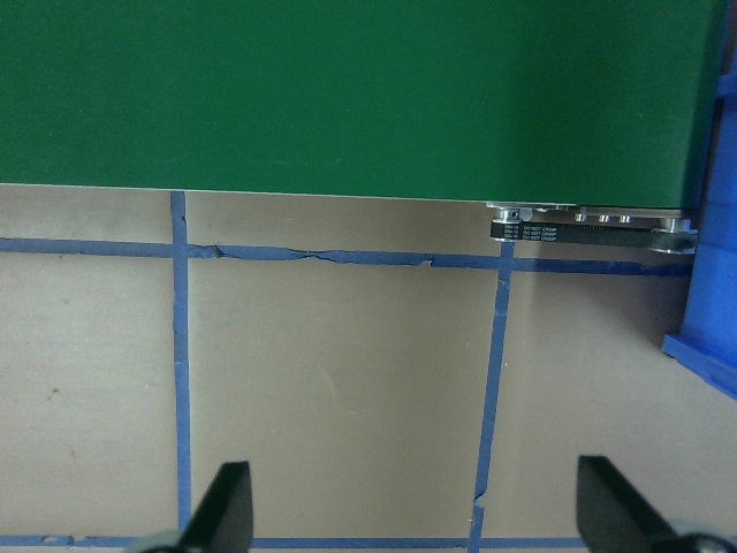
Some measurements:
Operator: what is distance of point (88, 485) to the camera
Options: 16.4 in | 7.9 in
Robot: 16.4 in
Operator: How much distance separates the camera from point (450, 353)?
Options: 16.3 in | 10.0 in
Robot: 16.3 in
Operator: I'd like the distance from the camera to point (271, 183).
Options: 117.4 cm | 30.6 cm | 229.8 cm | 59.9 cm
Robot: 30.6 cm
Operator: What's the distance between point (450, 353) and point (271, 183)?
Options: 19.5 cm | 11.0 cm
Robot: 19.5 cm
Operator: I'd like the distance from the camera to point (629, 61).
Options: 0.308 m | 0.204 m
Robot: 0.308 m
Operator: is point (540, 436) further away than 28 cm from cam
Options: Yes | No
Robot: Yes
